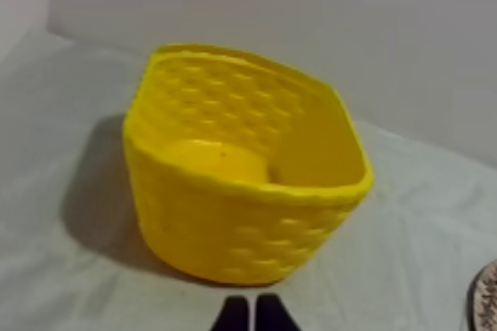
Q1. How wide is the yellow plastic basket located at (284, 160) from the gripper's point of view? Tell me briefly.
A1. The yellow plastic basket located at (284, 160) is roughly 17.2 cm across.

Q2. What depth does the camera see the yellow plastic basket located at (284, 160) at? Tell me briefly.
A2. The yellow plastic basket located at (284, 160) lies at roughly 51.5 cm from the camera.

